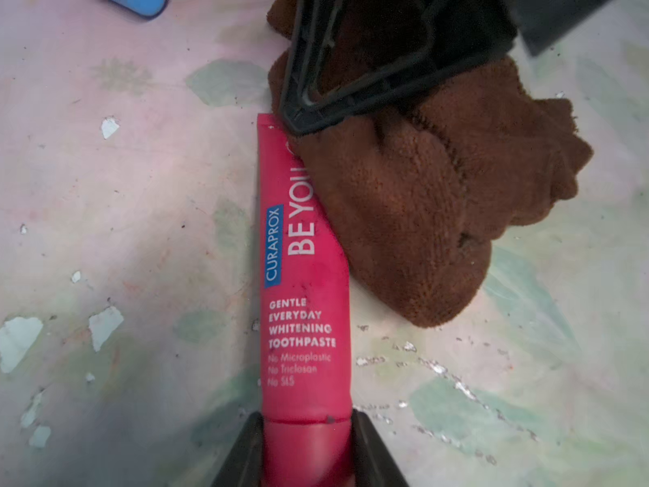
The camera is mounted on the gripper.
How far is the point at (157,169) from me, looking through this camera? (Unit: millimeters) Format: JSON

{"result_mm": 126}

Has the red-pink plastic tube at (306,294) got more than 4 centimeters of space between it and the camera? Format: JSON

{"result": true}

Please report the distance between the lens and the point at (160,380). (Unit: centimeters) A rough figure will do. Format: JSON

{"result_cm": 10}

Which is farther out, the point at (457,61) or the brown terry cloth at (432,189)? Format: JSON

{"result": "brown terry cloth at (432,189)"}

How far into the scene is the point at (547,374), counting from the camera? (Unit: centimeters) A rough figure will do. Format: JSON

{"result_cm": 11}

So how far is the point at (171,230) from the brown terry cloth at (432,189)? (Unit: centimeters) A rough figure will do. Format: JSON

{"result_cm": 11}

